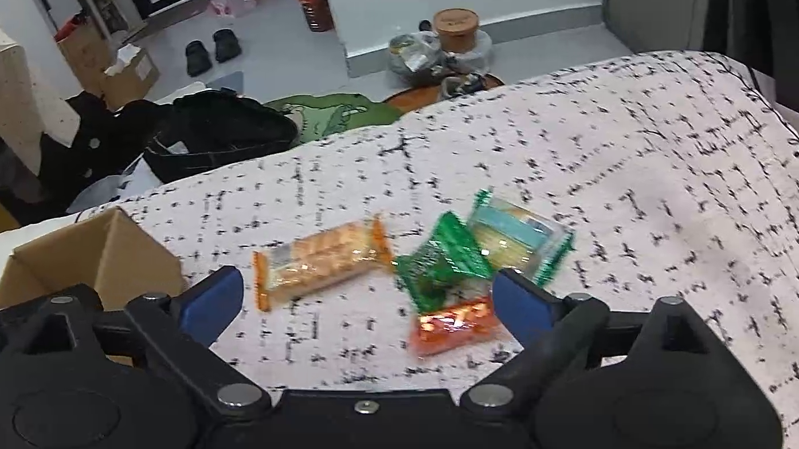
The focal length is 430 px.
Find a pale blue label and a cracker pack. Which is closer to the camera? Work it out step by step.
Pale blue label: pixel (519, 239), depth ≈ 25.5 cm
Cracker pack: pixel (324, 262), depth ≈ 28.8 cm
Compare the depths: 25.5 < 28.8
Closer: pale blue label
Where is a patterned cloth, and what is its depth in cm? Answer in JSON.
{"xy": [613, 158], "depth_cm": 27.8}
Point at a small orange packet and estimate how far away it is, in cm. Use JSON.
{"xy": [455, 325], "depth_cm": 23.1}
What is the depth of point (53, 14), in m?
1.953
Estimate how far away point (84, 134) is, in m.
1.162
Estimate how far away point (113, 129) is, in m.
1.245
